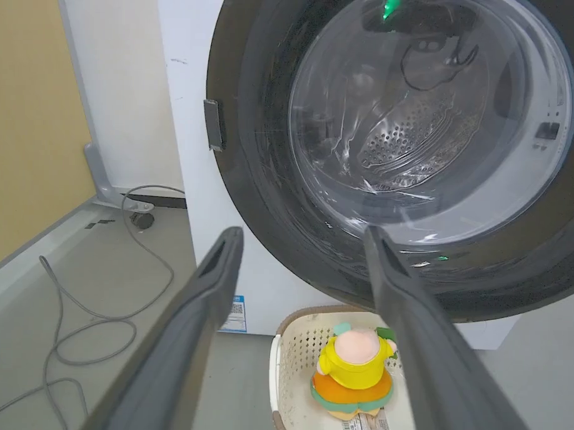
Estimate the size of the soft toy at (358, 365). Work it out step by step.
True span: about 16.4 cm
Edge pixels: (340, 419), (371, 329)
Span in pixels = sqrt((371 - 340)^2 + (419 - 329)^2) = 95 px
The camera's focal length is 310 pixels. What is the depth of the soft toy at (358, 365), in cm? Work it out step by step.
Distance = focal length * true span / span in pixels = 310 * 16.4 / 95 = 53.5 cm
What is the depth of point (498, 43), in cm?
35.8
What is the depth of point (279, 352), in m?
0.474
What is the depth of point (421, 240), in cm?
47.9
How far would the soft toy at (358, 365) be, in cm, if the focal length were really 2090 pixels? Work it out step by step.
Distance = focal length * true span / span in pixels = 2090 * 16.4 / 95 = 360.8 cm
